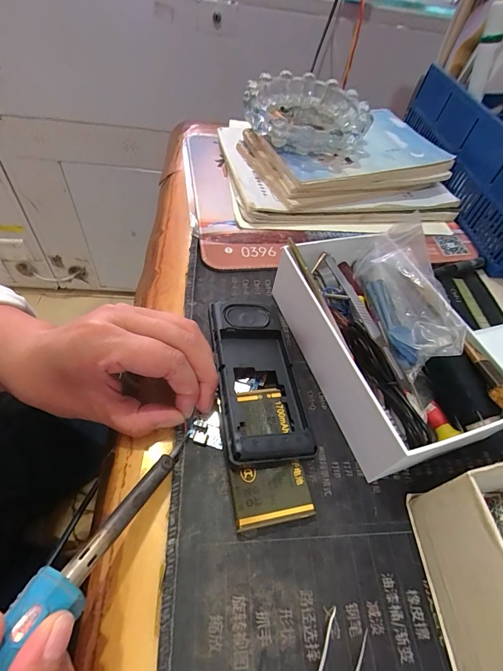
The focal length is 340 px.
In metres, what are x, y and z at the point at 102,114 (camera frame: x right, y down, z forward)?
(-0.355, -0.528, 0.818)

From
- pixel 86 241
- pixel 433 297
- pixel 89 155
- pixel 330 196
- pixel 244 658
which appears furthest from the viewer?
pixel 86 241

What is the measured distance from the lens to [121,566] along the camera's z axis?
0.179 metres

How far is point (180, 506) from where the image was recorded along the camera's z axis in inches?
7.61

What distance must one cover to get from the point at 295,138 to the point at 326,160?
0.143ft

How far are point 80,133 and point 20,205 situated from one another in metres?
0.292

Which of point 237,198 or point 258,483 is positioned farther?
point 237,198

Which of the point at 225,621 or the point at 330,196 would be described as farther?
the point at 330,196

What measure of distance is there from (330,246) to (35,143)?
89.2cm

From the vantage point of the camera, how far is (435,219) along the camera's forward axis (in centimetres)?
39.4

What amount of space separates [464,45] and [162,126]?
0.621 metres

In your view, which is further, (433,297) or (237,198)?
(237,198)

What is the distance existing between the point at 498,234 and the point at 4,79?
97.7cm

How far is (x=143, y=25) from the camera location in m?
0.679

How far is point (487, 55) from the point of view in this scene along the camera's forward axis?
0.382 m

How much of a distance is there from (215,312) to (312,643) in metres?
0.197

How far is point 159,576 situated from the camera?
0.174 m

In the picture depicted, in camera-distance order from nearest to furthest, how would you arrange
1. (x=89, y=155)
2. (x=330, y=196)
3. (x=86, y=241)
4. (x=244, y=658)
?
(x=244, y=658)
(x=330, y=196)
(x=89, y=155)
(x=86, y=241)

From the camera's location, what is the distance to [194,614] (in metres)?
0.166

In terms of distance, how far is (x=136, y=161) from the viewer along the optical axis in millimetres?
879

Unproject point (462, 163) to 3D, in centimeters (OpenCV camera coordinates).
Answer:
(24.8, -20.3, 40.4)

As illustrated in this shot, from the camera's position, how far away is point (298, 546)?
0.189 meters

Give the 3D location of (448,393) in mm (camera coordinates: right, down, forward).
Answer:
(131, 39, 228)
